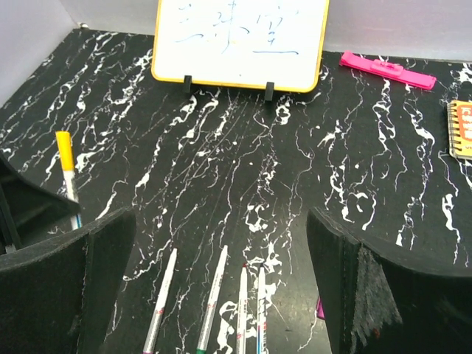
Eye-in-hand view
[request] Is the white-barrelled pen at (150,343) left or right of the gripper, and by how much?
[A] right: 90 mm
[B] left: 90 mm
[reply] [B] left: 90 mm
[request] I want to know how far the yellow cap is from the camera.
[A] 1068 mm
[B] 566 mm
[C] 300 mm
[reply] [C] 300 mm
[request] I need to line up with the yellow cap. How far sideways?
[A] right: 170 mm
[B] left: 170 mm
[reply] [B] left: 170 mm
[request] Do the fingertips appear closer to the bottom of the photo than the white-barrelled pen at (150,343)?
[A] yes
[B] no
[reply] [B] no
